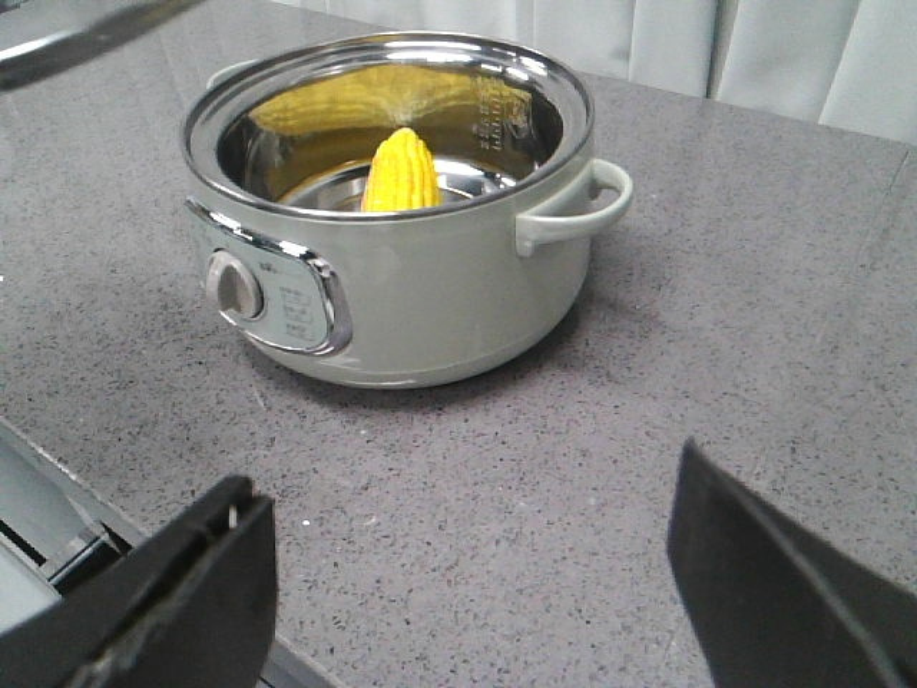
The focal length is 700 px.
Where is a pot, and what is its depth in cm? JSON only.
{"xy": [421, 297], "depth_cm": 35.7}
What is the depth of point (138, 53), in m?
0.858
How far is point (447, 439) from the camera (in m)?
0.399
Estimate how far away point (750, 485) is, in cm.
37.0
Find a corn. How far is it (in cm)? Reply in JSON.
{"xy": [403, 175], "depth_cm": 43.7}
